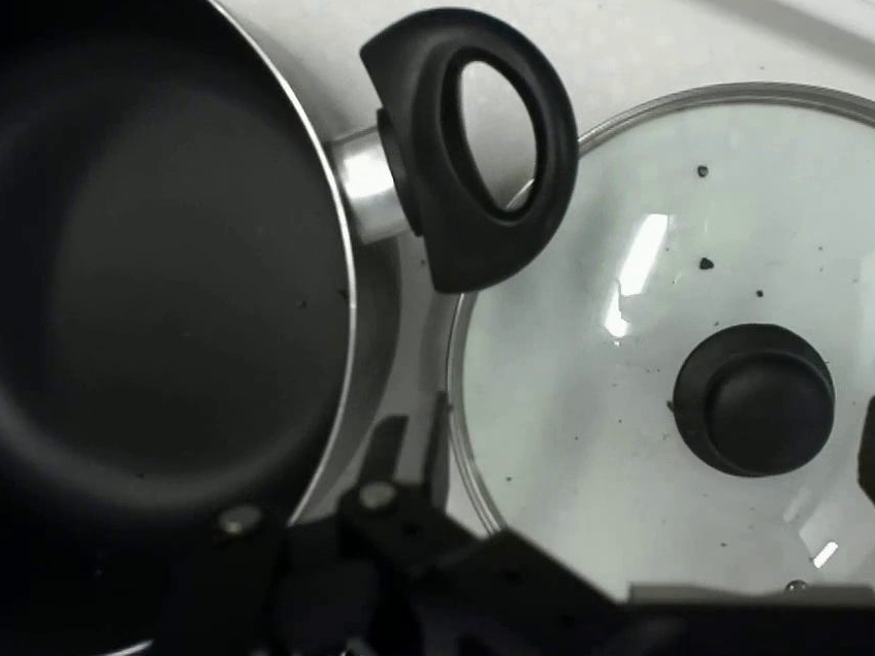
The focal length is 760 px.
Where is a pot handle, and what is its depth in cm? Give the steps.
Pixel: (483, 238)
Edge pixels: (439, 9), (521, 269)
Size in the image = √((521 - 439)² + (269 - 9)²) = 273 px
Real size ≈ 8.0 cm
Distance from the camera = focal length · real size / size in the image = 760 · 8.0 / 273 = 22.3 cm
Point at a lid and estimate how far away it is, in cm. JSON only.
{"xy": [785, 269], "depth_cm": 32.8}
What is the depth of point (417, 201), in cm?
22.7
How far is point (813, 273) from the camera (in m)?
0.33
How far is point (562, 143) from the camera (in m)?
0.21
